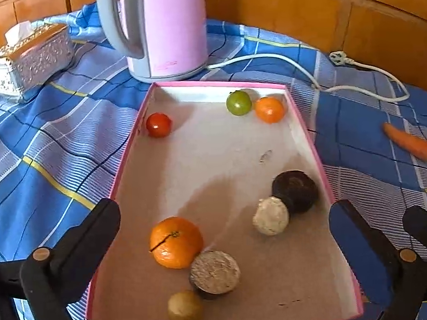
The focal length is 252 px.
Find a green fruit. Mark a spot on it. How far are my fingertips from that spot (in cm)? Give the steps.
Where the fingertips would meet: at (223, 191), depth ≈ 13.1 cm
Green fruit: at (239, 102), depth ≈ 31.9 cm
Ahead = object depth - fingertip depth = 31.9 - 13.1 = 18.8 cm
Right of the fingertips ≈ 2.0 cm
Down from the fingertips ≈ -6.6 cm
Straight-line distance = sqrt(ahead^2 + right^2 + down^2) = sqrt(18.8^2 + 2.0^2 + (-6.6)^2) = 20.0 cm
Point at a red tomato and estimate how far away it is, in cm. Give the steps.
Pixel: (159, 125)
Edges: (144, 125), (172, 125)
Size in the image = 172 - 144 = 28 px
Real size ≈ 3.2 cm
Distance from the camera = focal length * real size / size in the image = 252 * 3.2 / 28 = 28.8 cm
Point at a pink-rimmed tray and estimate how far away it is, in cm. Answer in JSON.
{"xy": [213, 144], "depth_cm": 28.9}
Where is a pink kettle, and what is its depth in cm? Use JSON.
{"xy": [160, 6], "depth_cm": 31.8}
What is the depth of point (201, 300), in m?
0.153
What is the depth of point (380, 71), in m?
0.442
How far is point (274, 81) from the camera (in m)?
0.386
